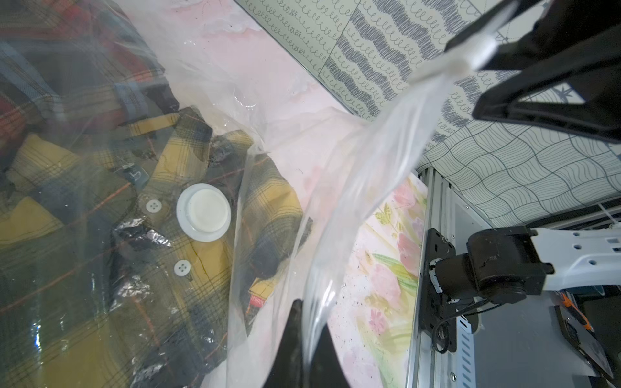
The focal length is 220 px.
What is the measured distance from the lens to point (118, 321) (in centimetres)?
15.1

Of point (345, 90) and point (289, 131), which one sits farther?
point (345, 90)

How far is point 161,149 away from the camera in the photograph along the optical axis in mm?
210

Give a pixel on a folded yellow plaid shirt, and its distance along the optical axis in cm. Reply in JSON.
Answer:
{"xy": [84, 303], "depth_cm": 14.7}

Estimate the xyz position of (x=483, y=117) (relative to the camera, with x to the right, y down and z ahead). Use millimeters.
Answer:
(86, -32, 105)

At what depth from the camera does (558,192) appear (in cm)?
50.9

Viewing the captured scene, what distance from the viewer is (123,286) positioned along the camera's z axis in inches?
6.26

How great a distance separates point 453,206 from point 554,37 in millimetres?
513

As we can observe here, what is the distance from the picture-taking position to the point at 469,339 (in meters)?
0.373

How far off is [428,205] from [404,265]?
0.190m

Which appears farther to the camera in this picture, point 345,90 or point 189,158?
point 345,90

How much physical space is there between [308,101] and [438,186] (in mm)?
399

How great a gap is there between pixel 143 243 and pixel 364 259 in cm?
28.8

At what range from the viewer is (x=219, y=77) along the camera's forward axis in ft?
1.207

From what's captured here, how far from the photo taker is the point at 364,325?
29.2cm

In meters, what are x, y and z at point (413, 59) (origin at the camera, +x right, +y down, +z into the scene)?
(0.237, -0.268, 0.482)

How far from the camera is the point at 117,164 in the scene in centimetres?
18.7

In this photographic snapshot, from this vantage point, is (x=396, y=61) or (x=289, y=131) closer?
(x=289, y=131)
